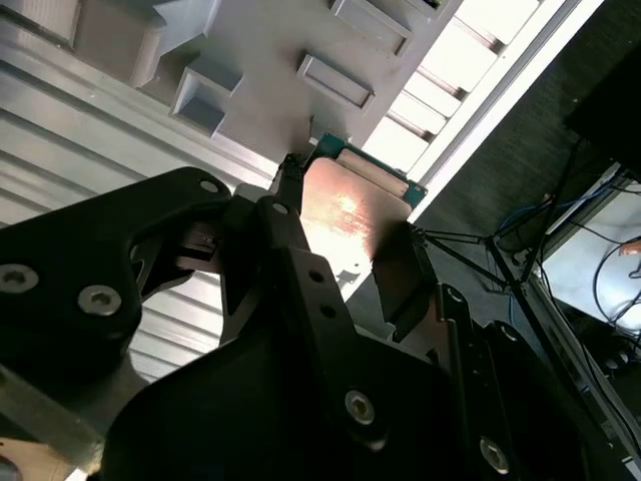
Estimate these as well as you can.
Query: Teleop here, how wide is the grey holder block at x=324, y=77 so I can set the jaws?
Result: Just about 1.9 centimetres.
